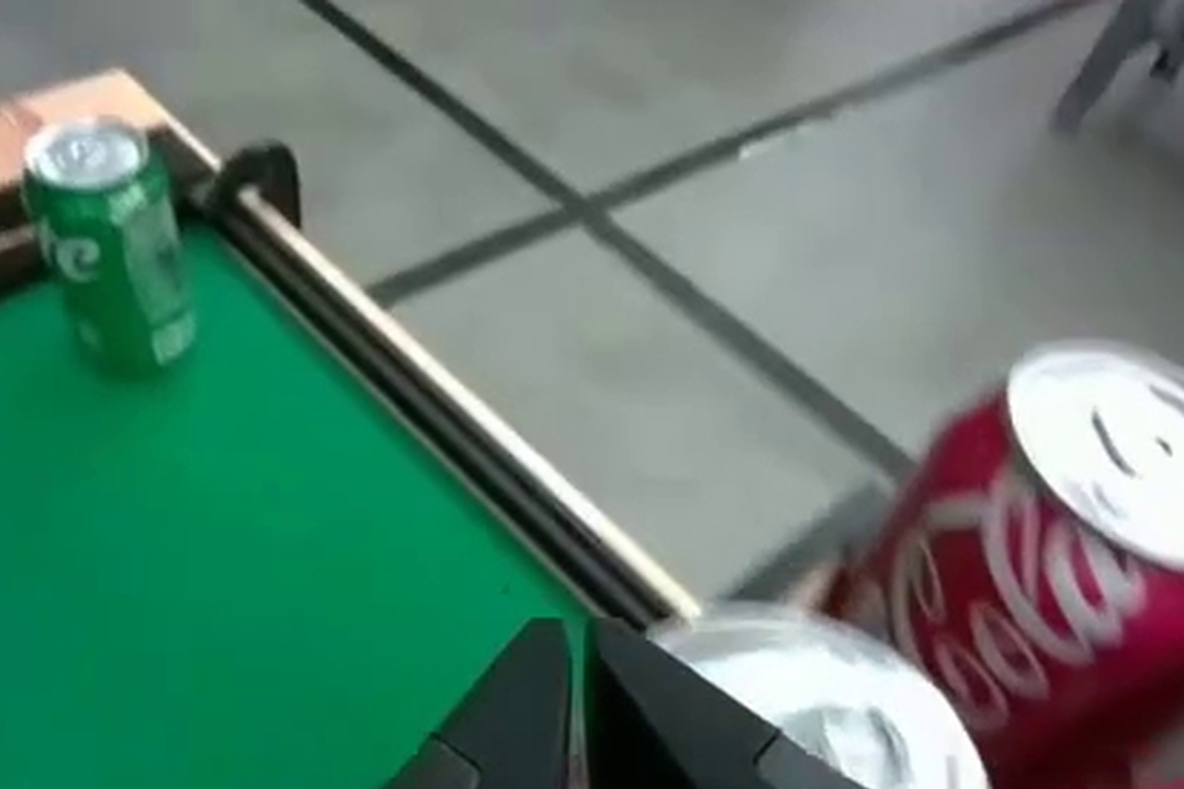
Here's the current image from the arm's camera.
With zero at the image's left edge, would a horizontal ruler reading at the green can at pixel (98, 184) exceed one at the red cola can at pixel (1065, 561)? no
Which half of the frame is the worse place to drop a tool that must not touch the red cola can at pixel (1065, 561), left or right? right
